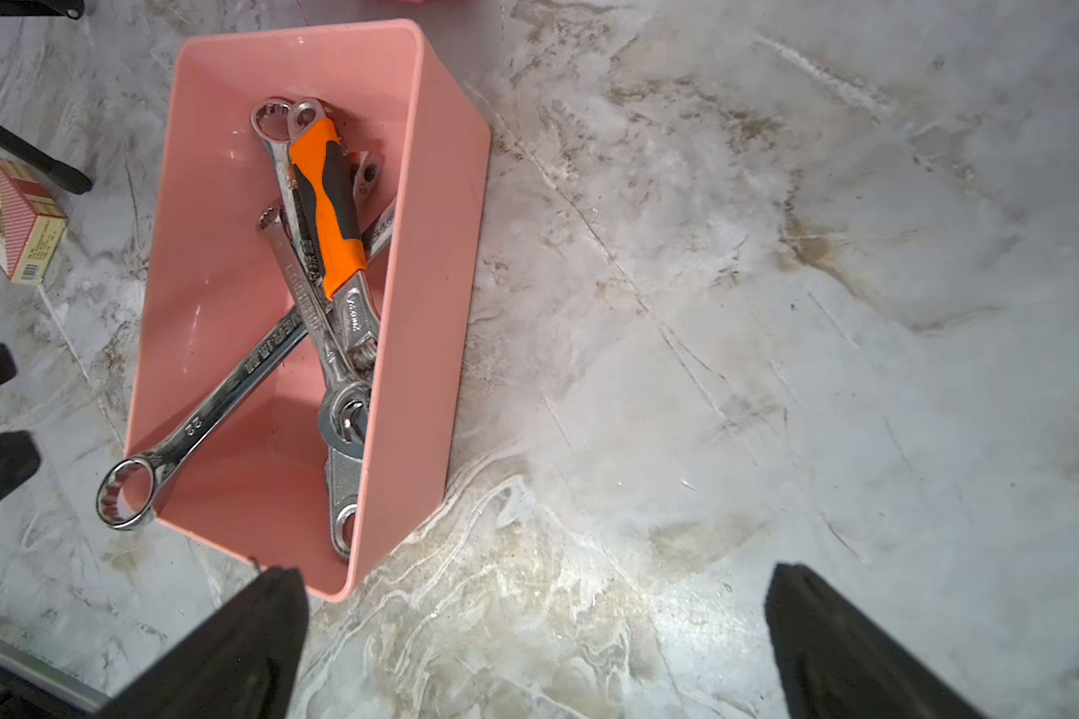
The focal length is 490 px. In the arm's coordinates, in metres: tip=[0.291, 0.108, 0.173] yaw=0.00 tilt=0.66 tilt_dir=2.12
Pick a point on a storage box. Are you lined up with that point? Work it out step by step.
Storage box: pixel (245, 500)
Spot straight below the gripper: (663, 450)
Gap right in the image ≈ -0.217 m
Gap up in the image ≈ -0.032 m
Image right, in the arm's axes = (cos(yaw), sin(yaw)) = (cos(0.00), sin(0.00)) = (1.000, 0.000)
Image up, in the arm's axes = (-sin(yaw), cos(yaw)) = (0.000, 1.000)
Move = gap right × image right + gap up × image up = -0.217 × (1.000, 0.000) + (-0.032) × (0.000, 1.000) = (-0.217, -0.032) m
Goal = tip + move = (0.291, 0.108) + (-0.217, -0.032) = (0.074, 0.076) m
Distance to move = √((-0.217)² + (-0.032)²) = 0.219 m
Lined up (within 0.02 m)? 0.219 ≥ 0.02, so no
